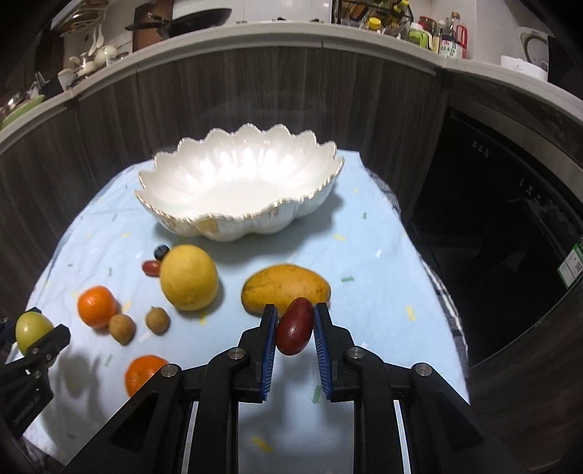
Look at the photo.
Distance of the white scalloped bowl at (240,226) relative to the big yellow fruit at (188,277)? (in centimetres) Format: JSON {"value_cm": 6.8}
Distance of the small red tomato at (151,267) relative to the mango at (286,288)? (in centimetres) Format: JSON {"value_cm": 15.4}
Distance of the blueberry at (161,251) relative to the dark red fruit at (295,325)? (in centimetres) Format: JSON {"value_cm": 20.2}
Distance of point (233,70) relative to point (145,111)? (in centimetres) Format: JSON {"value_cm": 33.6}
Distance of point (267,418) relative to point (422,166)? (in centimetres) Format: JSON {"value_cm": 82.0}
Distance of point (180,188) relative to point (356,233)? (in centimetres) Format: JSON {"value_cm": 27.0}
